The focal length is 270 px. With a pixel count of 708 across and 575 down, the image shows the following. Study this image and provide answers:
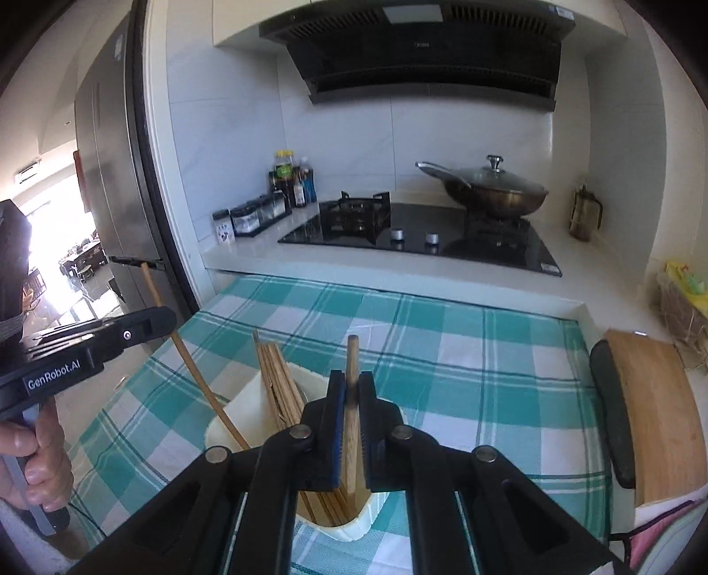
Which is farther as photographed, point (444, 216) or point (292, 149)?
point (292, 149)

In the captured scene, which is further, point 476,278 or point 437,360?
point 476,278

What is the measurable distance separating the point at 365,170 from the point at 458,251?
60.6 centimetres

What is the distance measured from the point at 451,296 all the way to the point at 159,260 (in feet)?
3.082

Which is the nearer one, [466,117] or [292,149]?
[466,117]

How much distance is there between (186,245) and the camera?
0.701 meters

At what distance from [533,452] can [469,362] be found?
0.618 ft

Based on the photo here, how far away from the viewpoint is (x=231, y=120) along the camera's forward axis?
0.719 meters

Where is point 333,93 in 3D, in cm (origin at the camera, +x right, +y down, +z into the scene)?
(-5.8, -77.4, 76.6)

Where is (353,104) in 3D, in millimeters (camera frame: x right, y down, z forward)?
(17, -785, 847)

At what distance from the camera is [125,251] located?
909mm

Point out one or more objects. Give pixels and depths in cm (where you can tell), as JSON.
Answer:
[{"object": "lidded wok", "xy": [496, 188], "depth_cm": 52.2}, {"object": "container", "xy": [247, 414], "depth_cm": 25.3}, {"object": "wooden cutting board", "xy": [655, 412]}, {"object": "fridge", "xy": [111, 199]}, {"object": "chopsticks", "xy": [275, 381], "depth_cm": 26.8}]

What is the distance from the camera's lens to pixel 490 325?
18.52 inches

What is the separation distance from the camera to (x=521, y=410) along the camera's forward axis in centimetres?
31.9

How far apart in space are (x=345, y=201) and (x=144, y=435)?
84.1 centimetres

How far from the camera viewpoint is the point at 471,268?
0.544m

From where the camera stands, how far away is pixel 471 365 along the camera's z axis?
404 millimetres

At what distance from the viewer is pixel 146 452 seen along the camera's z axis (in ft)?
0.963
